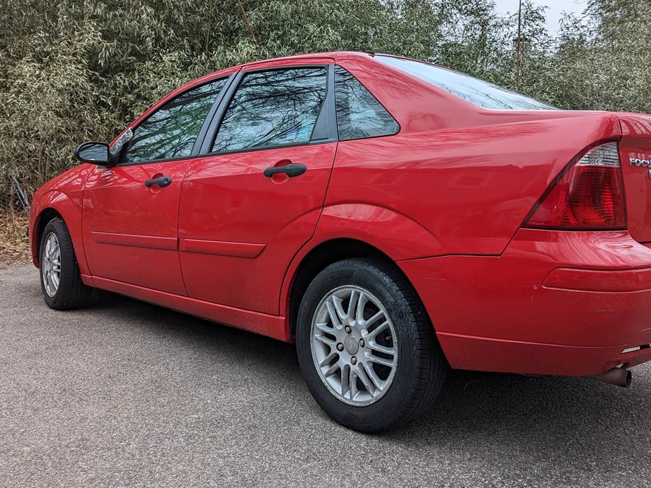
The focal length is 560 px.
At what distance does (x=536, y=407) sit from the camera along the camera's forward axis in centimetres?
246

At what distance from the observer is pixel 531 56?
852 cm

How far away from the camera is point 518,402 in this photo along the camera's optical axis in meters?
2.50

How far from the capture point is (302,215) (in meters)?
2.33

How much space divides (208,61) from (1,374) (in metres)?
5.89

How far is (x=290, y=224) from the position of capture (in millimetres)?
2380

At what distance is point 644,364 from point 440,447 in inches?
65.9

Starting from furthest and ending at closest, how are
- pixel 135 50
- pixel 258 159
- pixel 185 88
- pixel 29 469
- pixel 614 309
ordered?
pixel 135 50 → pixel 185 88 → pixel 258 159 → pixel 29 469 → pixel 614 309

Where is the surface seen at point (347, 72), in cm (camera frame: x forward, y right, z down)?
(241, 10, -76)

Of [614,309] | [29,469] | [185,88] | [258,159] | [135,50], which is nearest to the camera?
[614,309]

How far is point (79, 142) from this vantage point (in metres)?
7.37

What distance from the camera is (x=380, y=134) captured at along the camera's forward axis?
2.16m

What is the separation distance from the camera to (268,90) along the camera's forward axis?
282 cm

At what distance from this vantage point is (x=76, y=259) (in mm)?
4030

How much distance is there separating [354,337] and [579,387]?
125 cm

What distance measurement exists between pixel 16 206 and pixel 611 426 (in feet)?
27.1

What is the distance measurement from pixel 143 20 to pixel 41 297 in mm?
4273

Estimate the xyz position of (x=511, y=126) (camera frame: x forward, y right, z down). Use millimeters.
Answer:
(1822, 621, -392)

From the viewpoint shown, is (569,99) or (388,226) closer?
(388,226)

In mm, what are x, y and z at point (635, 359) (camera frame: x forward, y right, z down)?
(1793, 1011, 376)

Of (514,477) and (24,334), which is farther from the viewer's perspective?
(24,334)

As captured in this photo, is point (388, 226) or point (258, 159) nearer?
point (388, 226)

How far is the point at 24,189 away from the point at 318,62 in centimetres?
696
